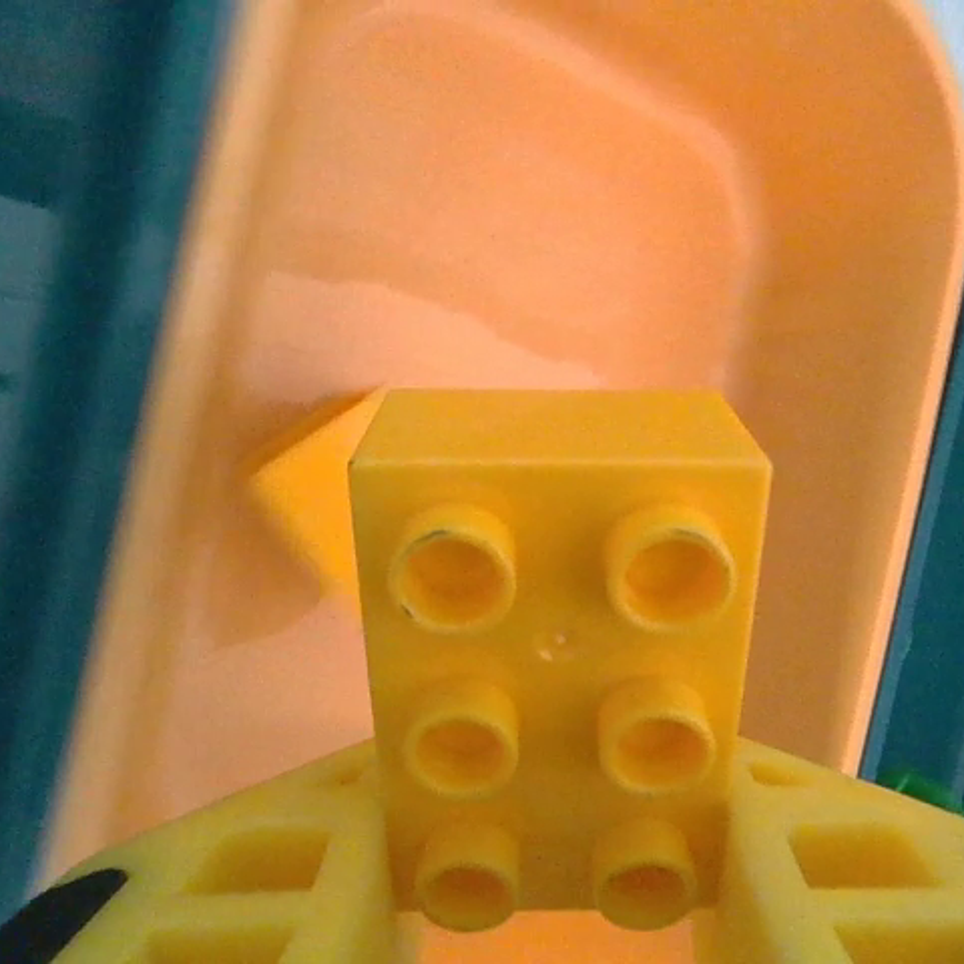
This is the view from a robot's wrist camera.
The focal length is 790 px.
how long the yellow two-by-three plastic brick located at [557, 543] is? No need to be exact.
About 5 centimetres.

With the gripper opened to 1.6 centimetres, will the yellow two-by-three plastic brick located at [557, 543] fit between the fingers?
No.

